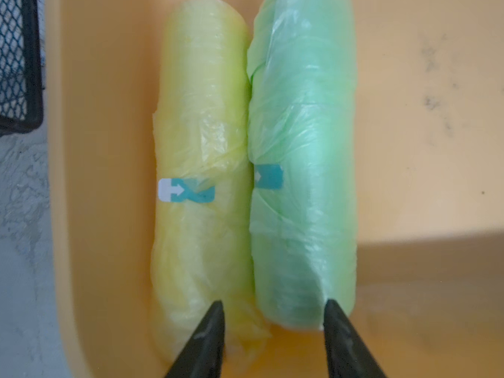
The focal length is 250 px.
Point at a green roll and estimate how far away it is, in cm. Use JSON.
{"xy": [302, 48], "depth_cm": 9.9}
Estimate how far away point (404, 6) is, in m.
0.152
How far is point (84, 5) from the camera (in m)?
0.113
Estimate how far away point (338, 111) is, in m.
0.103
